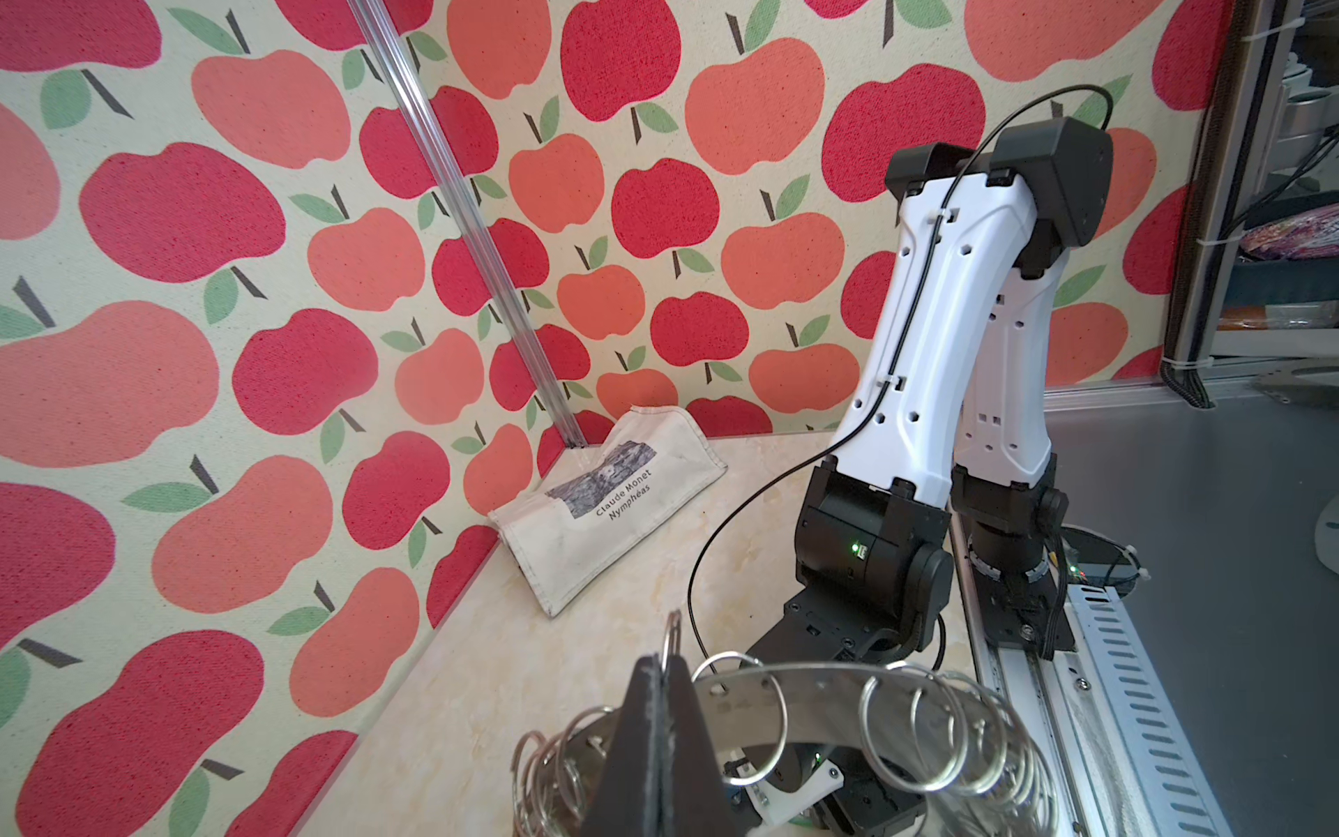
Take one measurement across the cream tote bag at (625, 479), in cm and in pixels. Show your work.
Real size ~ 35.3 cm
Edges: (520, 567), (695, 422)
Size in the image = sqrt((695 - 520)**2 + (567 - 422)**2) = 227 px
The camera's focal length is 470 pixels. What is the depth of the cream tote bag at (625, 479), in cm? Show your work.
Depth = focal length * real size / size in the image = 470 * 35.3 / 227 = 73.1 cm
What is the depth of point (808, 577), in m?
0.319
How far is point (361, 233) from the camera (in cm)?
72.3
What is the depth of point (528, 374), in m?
1.008
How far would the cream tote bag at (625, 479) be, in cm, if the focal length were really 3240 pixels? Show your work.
Depth = focal length * real size / size in the image = 3240 * 35.3 / 227 = 503.8 cm
